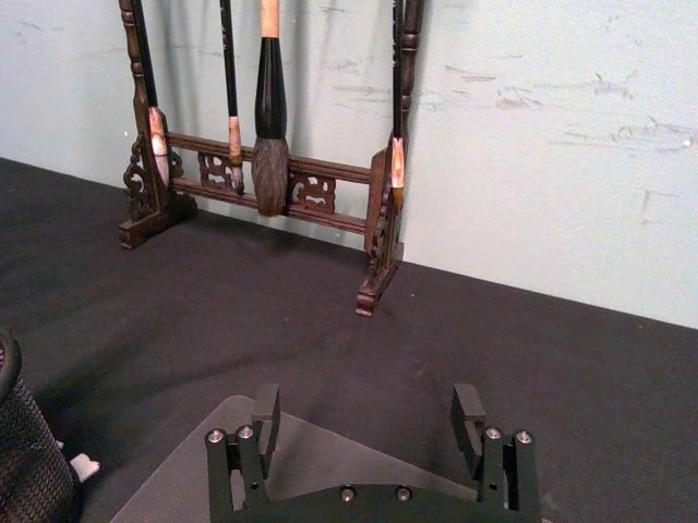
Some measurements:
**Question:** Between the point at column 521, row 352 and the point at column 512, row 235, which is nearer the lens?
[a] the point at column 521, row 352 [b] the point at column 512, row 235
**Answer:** a

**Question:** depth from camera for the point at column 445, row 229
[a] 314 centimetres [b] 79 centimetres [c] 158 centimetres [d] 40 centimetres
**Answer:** d

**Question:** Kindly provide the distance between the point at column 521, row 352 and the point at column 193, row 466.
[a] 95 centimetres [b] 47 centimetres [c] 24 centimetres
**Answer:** c

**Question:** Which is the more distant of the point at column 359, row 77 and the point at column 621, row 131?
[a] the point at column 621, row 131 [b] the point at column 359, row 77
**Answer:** b

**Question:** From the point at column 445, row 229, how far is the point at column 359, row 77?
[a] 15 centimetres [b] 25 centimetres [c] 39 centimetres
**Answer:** a

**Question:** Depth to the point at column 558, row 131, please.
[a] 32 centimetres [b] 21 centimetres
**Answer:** a

